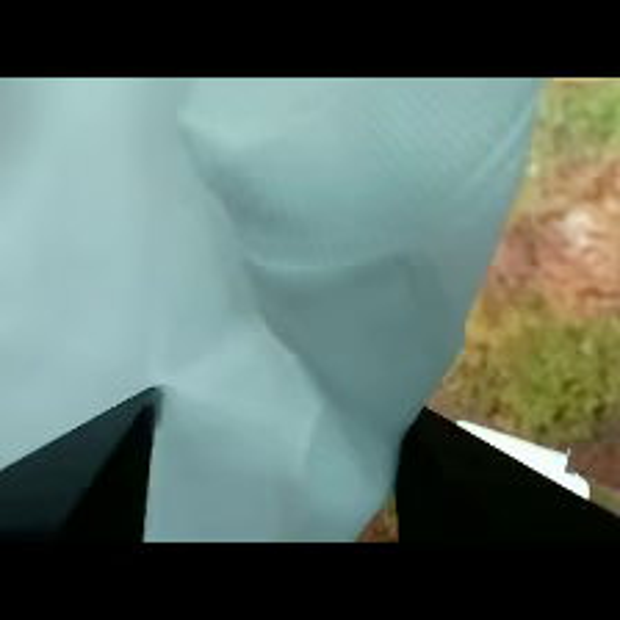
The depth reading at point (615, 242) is thirteen centimetres.
